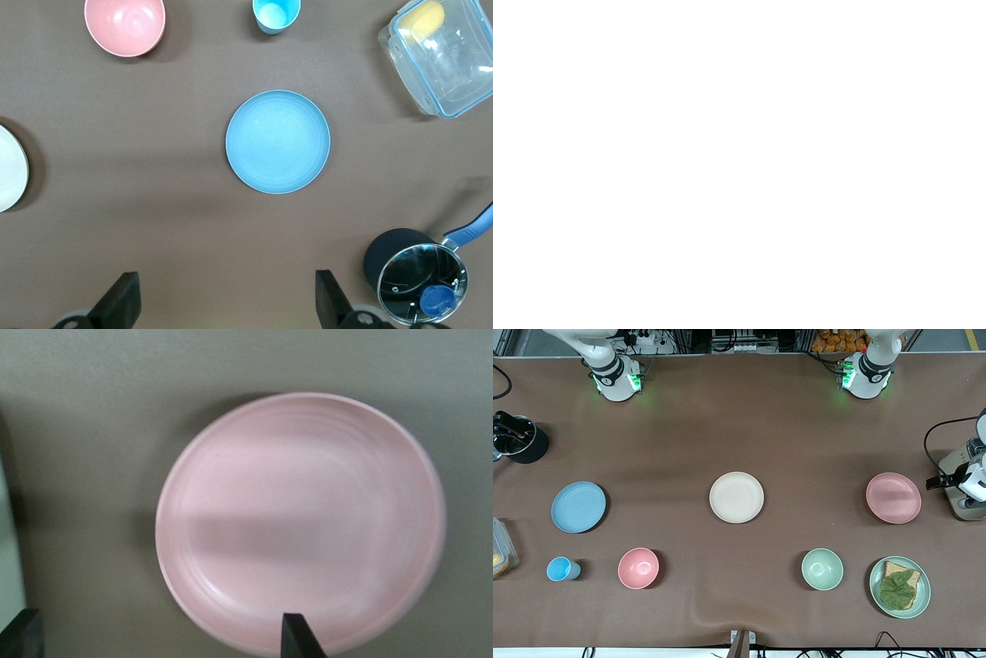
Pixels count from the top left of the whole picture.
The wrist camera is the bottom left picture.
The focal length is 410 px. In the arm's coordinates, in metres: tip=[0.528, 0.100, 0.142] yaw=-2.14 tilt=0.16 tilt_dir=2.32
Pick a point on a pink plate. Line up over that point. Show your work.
Pink plate: pixel (300, 523)
Going straight down, the gripper lands at: (181, 522)
Error right in the picture ≈ 0.089 m
Error up in the picture ≈ -0.005 m
Picture right, in the arm's axes = (cos(yaw), sin(yaw)) = (cos(-2.14), sin(-2.14)) = (-0.539, -0.842)
Picture up, in the arm's axes = (-sin(yaw), cos(yaw)) = (0.842, -0.539)
Move = error right × picture right + error up × picture up = 0.089 × (-0.539, -0.842) + (-0.005) × (0.842, -0.539) = (-0.052, -0.072) m
Goal = tip + move = (0.528, 0.100) + (-0.052, -0.072) = (0.476, 0.028) m
Length of the move = √((-0.052)² + (-0.072)²) = 0.089 m
Lined up before the move (within 0.02 m)? 0.089 ≥ 0.02, so no
